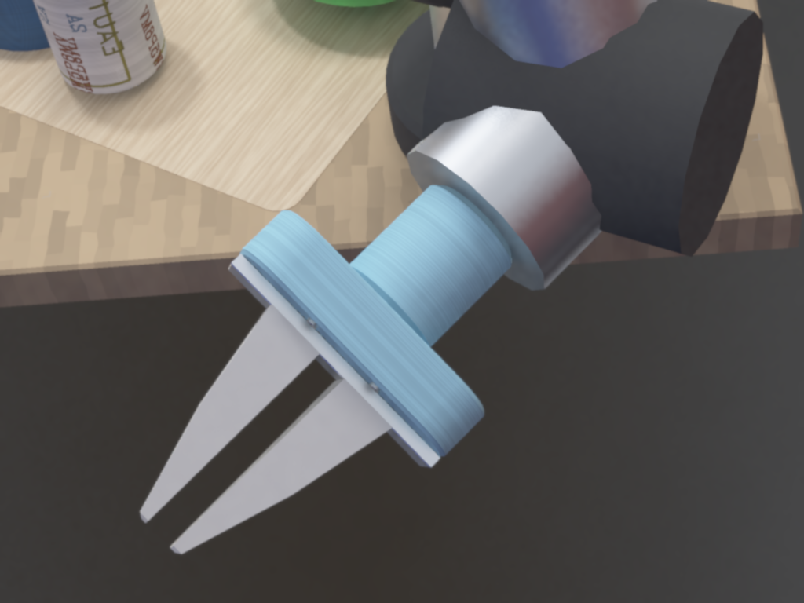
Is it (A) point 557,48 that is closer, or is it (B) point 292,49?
(A) point 557,48

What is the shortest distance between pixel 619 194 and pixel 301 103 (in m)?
0.299

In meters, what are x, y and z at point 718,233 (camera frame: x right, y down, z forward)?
(0.157, -0.034, 0.803)

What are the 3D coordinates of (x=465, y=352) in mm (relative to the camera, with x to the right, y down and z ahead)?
(62, 51, 1600)

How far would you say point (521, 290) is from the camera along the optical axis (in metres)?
1.641

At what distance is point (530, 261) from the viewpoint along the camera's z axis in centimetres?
62.5

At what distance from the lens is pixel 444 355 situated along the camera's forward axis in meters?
1.601

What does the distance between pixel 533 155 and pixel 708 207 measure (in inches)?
3.41

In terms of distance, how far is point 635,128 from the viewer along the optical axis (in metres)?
0.601

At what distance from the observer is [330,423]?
24.23 inches

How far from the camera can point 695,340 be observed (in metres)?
1.580

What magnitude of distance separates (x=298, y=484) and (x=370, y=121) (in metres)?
0.295

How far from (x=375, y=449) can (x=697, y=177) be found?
3.126ft

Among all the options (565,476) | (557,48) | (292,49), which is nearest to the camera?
(557,48)

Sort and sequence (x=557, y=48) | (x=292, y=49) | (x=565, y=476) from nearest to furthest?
(x=557, y=48) < (x=292, y=49) < (x=565, y=476)

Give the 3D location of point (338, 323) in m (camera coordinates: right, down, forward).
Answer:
(-0.024, 0.008, 0.606)

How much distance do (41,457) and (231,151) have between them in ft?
2.629

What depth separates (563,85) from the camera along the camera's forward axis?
610 millimetres

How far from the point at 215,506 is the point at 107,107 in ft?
1.121

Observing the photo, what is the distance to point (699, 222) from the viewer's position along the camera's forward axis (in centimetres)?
64.5

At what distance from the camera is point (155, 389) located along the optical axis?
161.4 cm

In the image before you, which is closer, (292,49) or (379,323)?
(379,323)
